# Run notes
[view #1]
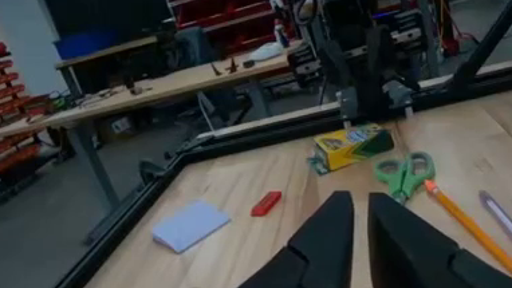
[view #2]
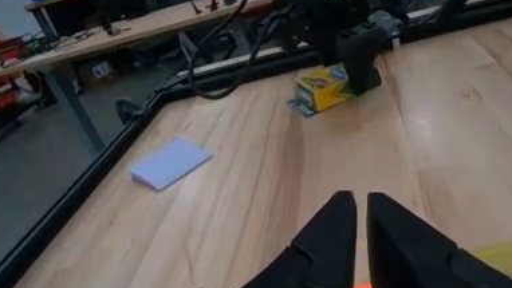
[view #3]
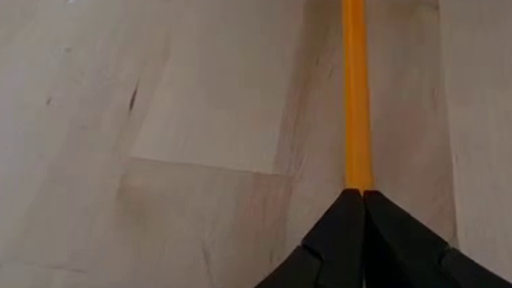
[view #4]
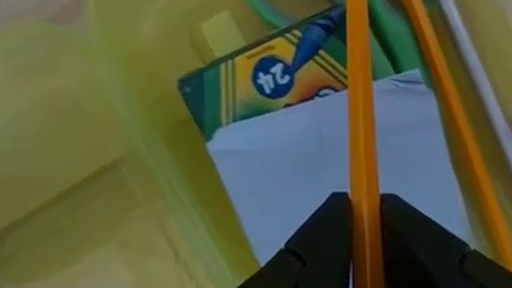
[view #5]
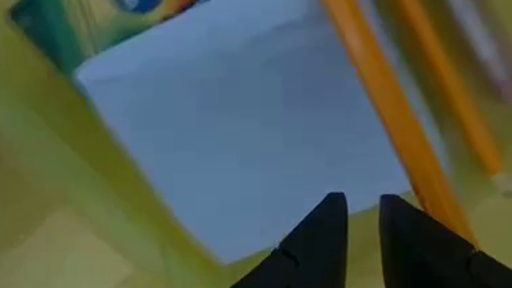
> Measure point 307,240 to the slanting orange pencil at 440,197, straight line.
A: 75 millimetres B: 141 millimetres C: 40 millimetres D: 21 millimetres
C: 40 millimetres
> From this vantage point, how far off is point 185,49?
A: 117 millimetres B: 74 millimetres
A: 117 millimetres
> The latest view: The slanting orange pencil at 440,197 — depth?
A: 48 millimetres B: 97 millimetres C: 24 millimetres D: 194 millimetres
B: 97 millimetres
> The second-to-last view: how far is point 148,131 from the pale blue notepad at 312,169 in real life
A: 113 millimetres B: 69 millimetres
B: 69 millimetres
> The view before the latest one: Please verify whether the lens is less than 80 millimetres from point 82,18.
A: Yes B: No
B: No
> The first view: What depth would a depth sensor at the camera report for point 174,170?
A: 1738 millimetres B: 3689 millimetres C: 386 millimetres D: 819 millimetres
D: 819 millimetres
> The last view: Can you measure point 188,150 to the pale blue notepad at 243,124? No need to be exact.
18 millimetres.
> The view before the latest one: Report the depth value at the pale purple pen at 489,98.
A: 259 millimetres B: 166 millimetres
B: 166 millimetres
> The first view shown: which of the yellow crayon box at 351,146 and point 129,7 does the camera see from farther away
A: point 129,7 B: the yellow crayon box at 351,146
A: point 129,7
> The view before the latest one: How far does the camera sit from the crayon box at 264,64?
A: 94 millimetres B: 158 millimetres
B: 158 millimetres
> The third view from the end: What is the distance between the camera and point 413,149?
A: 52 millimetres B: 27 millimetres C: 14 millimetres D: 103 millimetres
D: 103 millimetres
